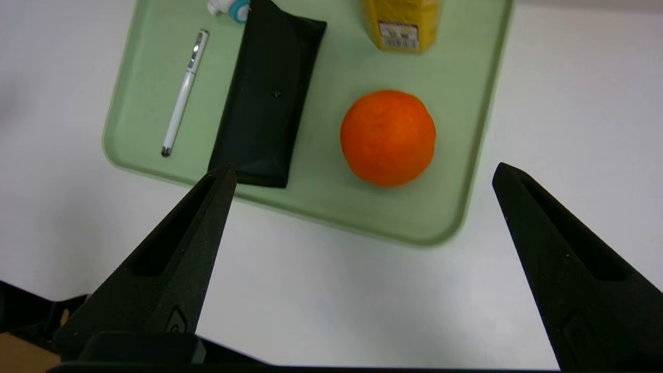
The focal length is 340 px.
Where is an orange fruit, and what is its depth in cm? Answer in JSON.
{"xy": [387, 128], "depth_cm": 22.9}
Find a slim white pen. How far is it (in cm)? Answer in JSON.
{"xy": [201, 40], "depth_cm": 34.8}
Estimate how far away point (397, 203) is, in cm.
29.7
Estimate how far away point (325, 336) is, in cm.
30.5
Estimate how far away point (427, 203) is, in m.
0.29
